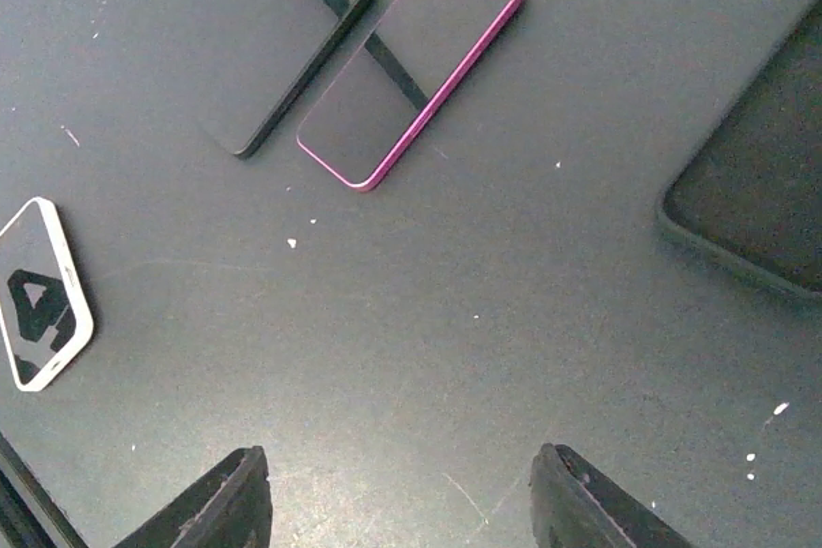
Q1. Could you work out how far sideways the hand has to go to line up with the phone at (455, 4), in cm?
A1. About 3.2 centimetres right.

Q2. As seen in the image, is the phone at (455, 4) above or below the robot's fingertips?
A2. The phone at (455, 4) appears above the robot's fingertips in the image.

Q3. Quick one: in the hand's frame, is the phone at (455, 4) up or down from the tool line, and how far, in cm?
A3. It's 8.5 centimetres up.

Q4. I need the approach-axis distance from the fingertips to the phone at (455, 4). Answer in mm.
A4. 267 millimetres more.

